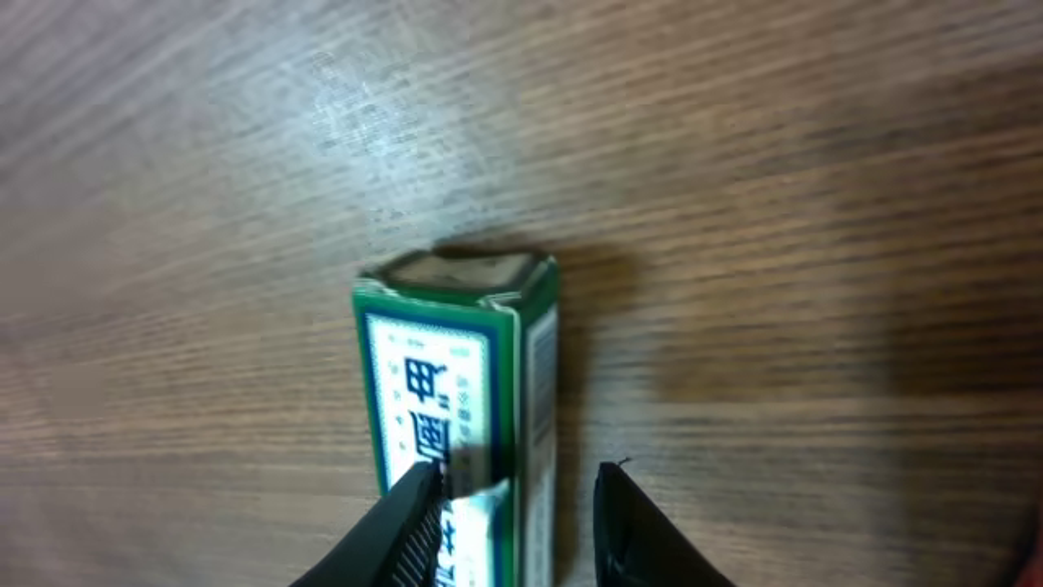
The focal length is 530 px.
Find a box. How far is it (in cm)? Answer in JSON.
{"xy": [453, 310], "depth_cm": 8.6}
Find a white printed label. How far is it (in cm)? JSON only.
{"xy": [429, 357], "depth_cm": 9.0}
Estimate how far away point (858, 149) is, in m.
0.08
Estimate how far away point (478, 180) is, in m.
0.11
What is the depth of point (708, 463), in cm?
10.8
